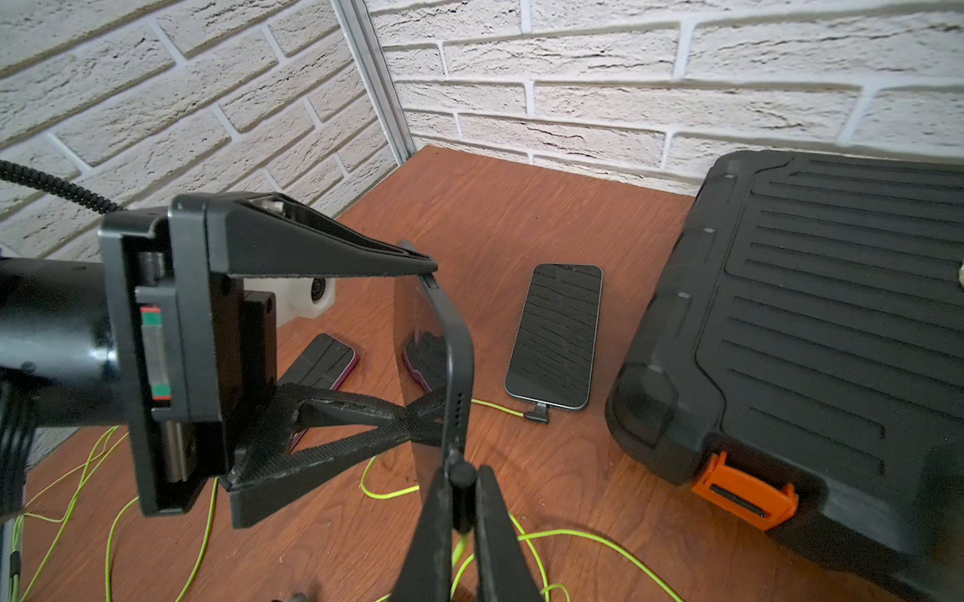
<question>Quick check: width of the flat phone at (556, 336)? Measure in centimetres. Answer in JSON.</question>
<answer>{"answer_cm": 7.0}</answer>
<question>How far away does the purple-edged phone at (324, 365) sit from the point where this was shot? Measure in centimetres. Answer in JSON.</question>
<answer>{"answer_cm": 35.9}</answer>
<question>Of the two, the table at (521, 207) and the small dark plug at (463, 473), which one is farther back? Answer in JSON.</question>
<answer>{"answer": "table"}</answer>
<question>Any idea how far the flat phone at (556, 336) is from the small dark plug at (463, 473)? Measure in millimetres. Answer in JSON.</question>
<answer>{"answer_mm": 237}</answer>
